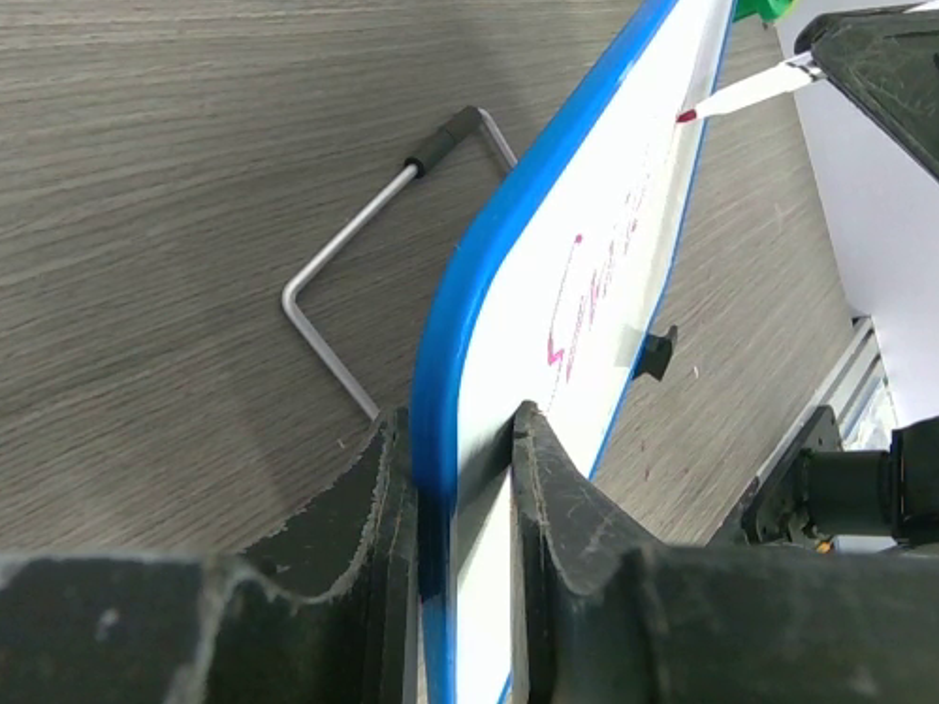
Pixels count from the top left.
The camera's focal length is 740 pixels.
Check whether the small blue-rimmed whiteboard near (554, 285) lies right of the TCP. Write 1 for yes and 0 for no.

1

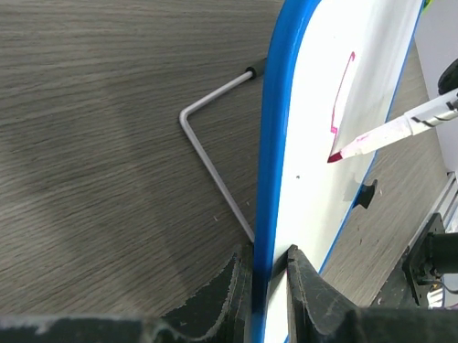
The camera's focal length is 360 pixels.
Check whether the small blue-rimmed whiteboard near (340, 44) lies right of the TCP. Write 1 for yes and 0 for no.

1

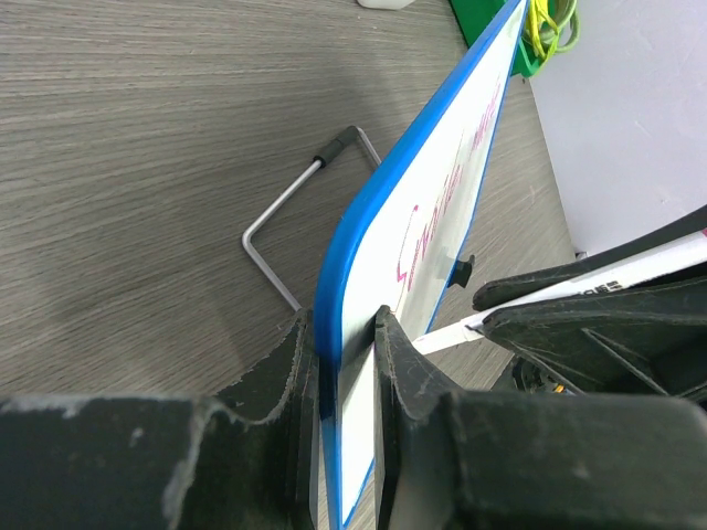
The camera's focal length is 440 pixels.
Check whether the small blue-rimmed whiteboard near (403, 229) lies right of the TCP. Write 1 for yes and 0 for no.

1

